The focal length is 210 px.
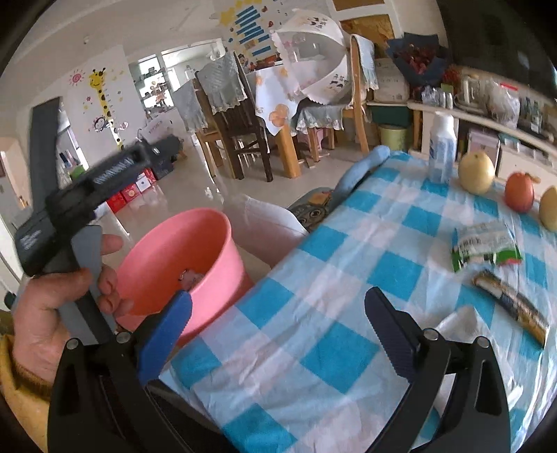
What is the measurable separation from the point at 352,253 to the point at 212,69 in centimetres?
137.6

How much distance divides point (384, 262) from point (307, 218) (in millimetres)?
430

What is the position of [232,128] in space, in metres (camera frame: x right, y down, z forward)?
(-0.354, -0.755, 1.421)

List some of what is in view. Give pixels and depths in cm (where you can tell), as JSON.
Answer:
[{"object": "green wrapper", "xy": [486, 246]}, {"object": "checked tablecloth", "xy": [313, 279], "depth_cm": 24.7}]

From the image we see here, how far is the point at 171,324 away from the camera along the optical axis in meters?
0.083

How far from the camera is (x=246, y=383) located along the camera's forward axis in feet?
0.545

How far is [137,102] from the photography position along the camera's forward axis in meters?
2.253

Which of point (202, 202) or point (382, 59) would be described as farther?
point (202, 202)

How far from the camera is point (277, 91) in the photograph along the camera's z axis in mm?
1081

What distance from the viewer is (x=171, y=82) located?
311.1 cm

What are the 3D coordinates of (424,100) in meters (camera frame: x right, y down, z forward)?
(0.846, -0.764, 0.863)

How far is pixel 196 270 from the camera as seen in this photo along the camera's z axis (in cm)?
41.3

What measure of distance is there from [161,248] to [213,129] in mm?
1510

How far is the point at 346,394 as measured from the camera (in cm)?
13.8

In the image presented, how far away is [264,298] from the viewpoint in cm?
24.3

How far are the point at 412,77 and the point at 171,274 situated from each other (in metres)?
1.546

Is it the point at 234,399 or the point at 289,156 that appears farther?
the point at 289,156

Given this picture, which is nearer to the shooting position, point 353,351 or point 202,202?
point 353,351
